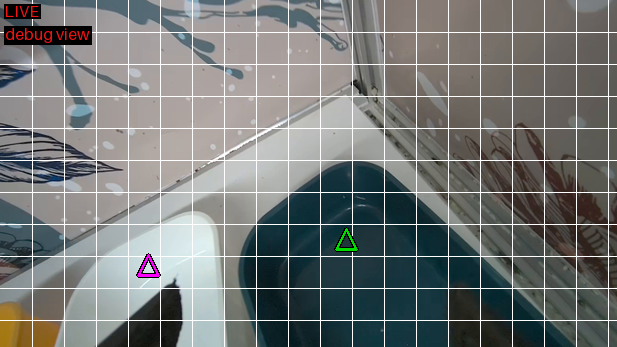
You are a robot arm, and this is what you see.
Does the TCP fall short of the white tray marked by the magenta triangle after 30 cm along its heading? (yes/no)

no

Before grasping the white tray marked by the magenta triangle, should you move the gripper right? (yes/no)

no

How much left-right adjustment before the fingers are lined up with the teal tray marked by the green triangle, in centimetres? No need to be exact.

right: 4 cm

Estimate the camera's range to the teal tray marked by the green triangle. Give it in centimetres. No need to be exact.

approx. 30 cm

